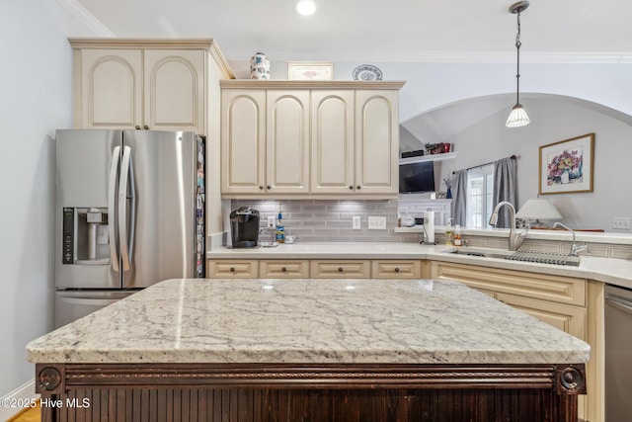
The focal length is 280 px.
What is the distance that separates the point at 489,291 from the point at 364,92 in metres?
1.90

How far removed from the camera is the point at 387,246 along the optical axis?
8.57 ft

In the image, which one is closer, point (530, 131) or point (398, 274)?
point (398, 274)

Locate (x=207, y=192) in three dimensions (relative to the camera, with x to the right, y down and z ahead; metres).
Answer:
(-0.86, -0.15, 2.28)

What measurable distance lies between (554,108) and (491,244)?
3.10 meters

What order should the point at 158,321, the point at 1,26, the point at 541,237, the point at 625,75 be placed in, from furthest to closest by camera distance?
the point at 625,75 > the point at 541,237 > the point at 1,26 > the point at 158,321

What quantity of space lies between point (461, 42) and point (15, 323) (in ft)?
13.5

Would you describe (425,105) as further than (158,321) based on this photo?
Yes

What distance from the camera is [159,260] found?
200 cm

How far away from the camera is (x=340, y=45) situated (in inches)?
109

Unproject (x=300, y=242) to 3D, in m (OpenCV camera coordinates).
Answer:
(-0.15, 0.32, 2.86)

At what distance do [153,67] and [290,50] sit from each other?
1.29 metres

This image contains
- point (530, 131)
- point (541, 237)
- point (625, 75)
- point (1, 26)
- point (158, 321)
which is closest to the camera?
point (158, 321)

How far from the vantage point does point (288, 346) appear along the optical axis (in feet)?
2.03

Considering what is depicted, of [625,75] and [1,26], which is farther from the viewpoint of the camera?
[625,75]

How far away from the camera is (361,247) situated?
2.55 metres

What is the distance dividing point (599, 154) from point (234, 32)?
14.7 ft

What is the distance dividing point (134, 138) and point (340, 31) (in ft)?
6.31

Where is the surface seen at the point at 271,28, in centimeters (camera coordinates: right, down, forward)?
(-39, -160, 250)

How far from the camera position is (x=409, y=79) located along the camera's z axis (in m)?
2.94

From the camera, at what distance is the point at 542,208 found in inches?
151

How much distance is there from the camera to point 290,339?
646mm

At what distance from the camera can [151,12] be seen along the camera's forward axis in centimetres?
231
